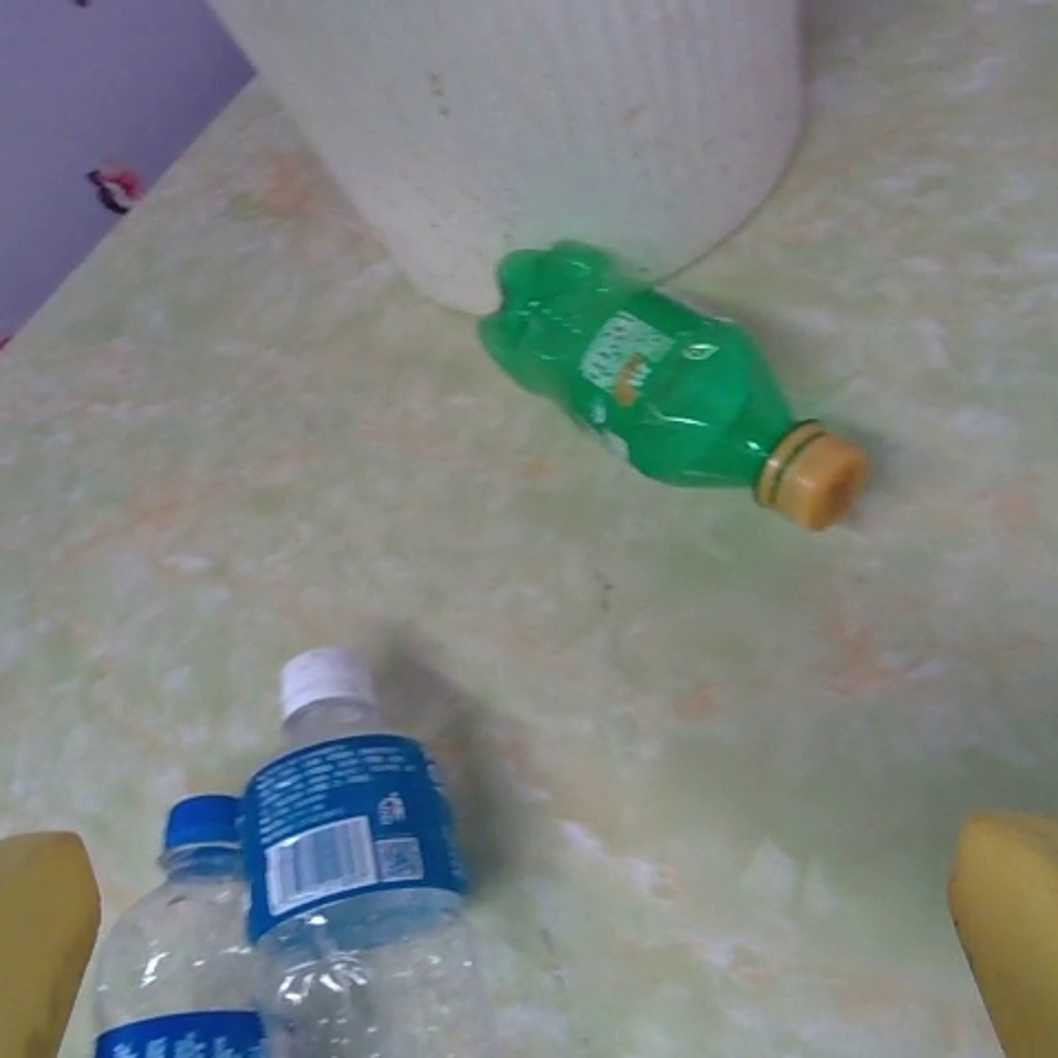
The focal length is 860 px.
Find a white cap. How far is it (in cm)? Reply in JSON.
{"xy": [325, 673], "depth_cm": 28.5}
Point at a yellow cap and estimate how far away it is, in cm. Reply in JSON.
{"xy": [814, 474], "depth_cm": 25.9}
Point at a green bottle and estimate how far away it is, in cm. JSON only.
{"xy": [666, 380], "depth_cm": 28.0}
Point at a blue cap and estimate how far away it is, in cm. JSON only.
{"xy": [201, 821], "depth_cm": 28.0}
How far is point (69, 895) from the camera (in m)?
0.090
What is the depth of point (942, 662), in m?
0.258
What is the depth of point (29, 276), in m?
0.653
